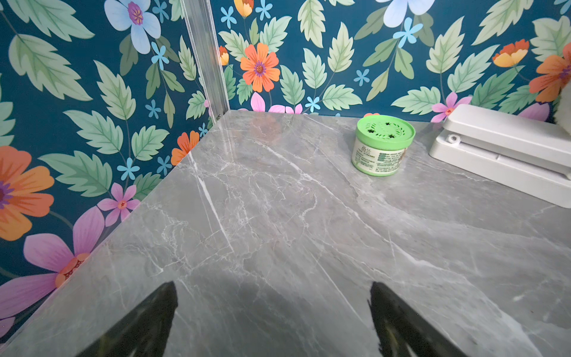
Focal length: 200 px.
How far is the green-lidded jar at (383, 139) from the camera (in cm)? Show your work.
Actual size ≈ 7.9 cm
Edges: (375, 175), (389, 116)
Size in the image = √((389 - 375)² + (175 - 116)²) = 61 px
Depth = focal length · actual size / size in the image = 200 · 7.9 / 61 = 25.9 cm
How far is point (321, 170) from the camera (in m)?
0.29
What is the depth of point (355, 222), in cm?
22.1
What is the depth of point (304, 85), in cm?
42.8
